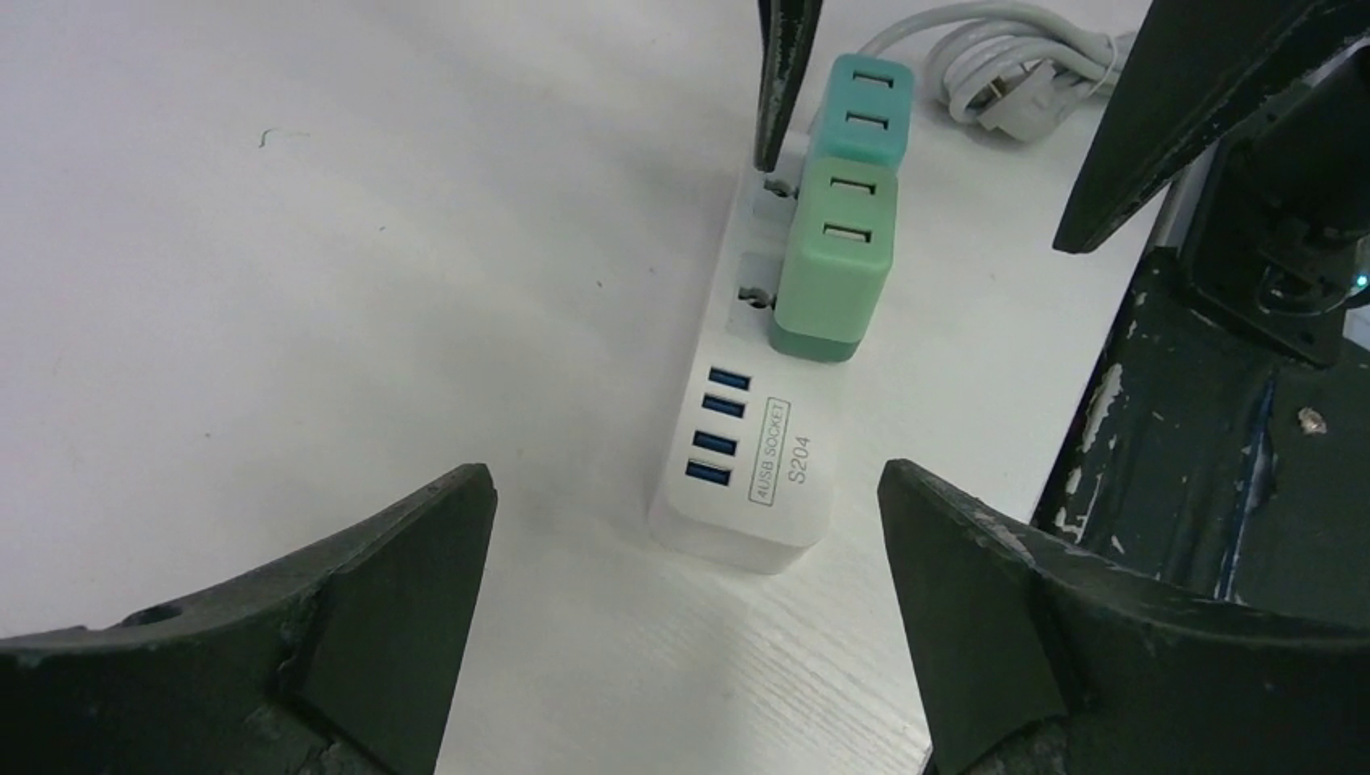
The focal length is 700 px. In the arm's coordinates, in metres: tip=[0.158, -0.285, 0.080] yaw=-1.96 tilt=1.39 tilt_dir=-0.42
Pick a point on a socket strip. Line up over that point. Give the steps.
Socket strip: at (743, 491)
Going straight down, the gripper lands at: (653, 566)
Offset right in the picture ≈ 0.021 m
Offset up in the picture ≈ 0.014 m
Picture right, in the arm's axes = (cos(yaw), sin(yaw)) = (cos(-1.96), sin(-1.96)) = (-0.379, -0.925)
Picture up, in the arm's axes = (-sin(yaw), cos(yaw)) = (0.925, -0.379)
Move = offset right × picture right + offset up × picture up = 0.021 × (-0.379, -0.925) + 0.014 × (0.925, -0.379) = (0.005, -0.025) m
New position = tip + move = (0.158, -0.285) + (0.005, -0.025) = (0.163, -0.310) m
Distance to move = √(0.005² + (-0.025)²) = 0.025 m
Lined up before the move (within 0.02 m)? 0.025 ≥ 0.02, so no
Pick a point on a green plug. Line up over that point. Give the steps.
Green plug: at (839, 254)
Going straight down, the gripper lands at: (653, 566)
Offset right in the picture ≈ 0.038 m
Offset up in the picture ≈ 0.061 m
Picture right, in the arm's axes = (cos(yaw), sin(yaw)) = (cos(-1.96), sin(-1.96)) = (-0.379, -0.925)
Picture up, in the arm's axes = (-sin(yaw), cos(yaw)) = (0.925, -0.379)
Move = offset right × picture right + offset up × picture up = 0.038 × (-0.379, -0.925) + 0.061 × (0.925, -0.379) = (0.042, -0.058) m
New position = tip + move = (0.158, -0.285) + (0.042, -0.058) = (0.200, -0.343) m
Distance to move = √(0.042² + (-0.058)²) = 0.072 m
Lined up before the move (within 0.02 m)? 0.072 ≥ 0.02, so no
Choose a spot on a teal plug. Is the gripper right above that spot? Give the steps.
Teal plug: at (868, 100)
Going straight down, the gripper lands at: (653, 566)
Offset right in the picture ≈ 0.054 m
Offset up in the picture ≈ 0.119 m
Picture right, in the arm's axes = (cos(yaw), sin(yaw)) = (cos(-1.96), sin(-1.96)) = (-0.379, -0.925)
Picture up, in the arm's axes = (-sin(yaw), cos(yaw)) = (0.925, -0.379)
Move = offset right × picture right + offset up × picture up = 0.054 × (-0.379, -0.925) + 0.119 × (0.925, -0.379) = (0.090, -0.095) m
New position = tip + move = (0.158, -0.285) + (0.090, -0.095) = (0.248, -0.380) m
Distance to move = √(0.090² + (-0.095)²) = 0.131 m
Lined up (within 0.02 m)? 0.131 ≥ 0.02, so no
